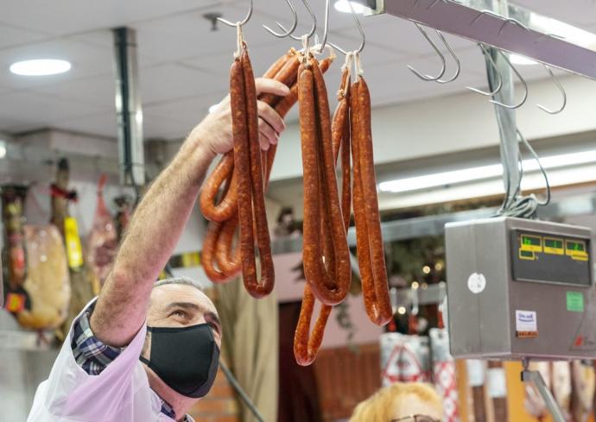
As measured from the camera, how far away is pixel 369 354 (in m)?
7.66

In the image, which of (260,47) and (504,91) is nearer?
(504,91)

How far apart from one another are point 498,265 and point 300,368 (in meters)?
4.68

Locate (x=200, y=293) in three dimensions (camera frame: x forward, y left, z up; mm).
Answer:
(2924, 245, -209)

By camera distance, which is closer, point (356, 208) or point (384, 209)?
point (356, 208)

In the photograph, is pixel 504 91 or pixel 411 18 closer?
pixel 411 18

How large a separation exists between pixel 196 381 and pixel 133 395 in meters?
0.32

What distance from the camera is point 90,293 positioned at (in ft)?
19.4

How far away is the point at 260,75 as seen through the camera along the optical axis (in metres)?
5.66

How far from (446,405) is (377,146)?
1560 millimetres

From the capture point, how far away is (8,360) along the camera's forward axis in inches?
236

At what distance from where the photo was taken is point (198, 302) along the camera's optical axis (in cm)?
284

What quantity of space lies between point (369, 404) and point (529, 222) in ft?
4.38

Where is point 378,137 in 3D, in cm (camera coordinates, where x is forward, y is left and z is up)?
(643, -45, 41)

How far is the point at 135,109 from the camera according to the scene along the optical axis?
476 centimetres

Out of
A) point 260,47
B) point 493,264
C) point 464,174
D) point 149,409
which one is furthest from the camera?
point 464,174

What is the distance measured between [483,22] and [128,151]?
2.60m

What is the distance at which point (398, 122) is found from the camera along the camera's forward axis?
251 inches

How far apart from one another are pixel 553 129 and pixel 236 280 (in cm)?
216

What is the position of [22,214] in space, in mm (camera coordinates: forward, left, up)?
(5863, 1394, -17)

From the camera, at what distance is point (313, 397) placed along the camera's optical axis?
7797 millimetres

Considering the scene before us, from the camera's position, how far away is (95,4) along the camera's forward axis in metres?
4.47

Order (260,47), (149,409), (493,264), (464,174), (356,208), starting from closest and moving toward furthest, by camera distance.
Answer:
(356,208) < (149,409) < (493,264) < (260,47) < (464,174)
